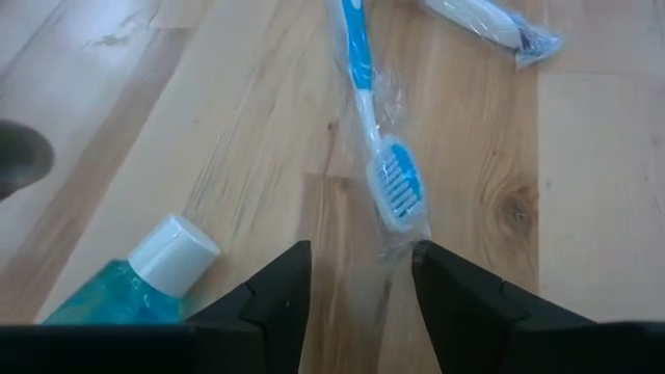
Which direction in the image should the small teal bottle seen at (124, 286) move to be in line with the gripper? Say right or left. Return JSON. Answer: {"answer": "right"}
Determine whether the blue toothbrush seen at (398, 187) lies to the left or right of the gripper fingers in image coordinates. Return JSON. Answer: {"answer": "right"}
To bring the blue toothbrush seen at (398, 187) over to the small teal bottle seen at (124, 286), does the robot need to move it down or up in the image? Return JSON. Answer: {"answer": "down"}
